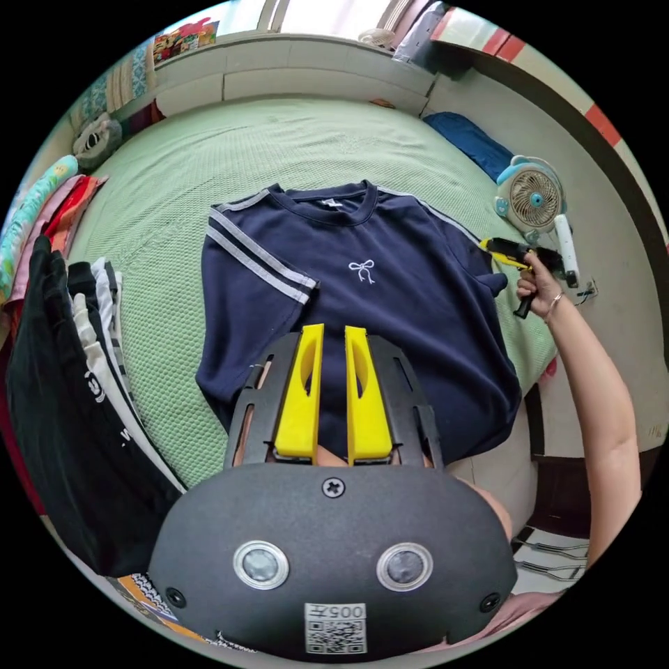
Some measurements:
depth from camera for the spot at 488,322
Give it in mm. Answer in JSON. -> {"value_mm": 336}
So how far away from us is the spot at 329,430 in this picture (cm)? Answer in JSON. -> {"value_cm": 26.3}
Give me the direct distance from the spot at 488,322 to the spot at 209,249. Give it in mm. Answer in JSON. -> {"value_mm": 539}
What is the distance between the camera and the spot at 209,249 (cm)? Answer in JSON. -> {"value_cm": 25.7}
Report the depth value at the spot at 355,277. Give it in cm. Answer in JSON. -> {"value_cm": 32.3}
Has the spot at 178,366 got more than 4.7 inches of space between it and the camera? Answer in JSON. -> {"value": true}
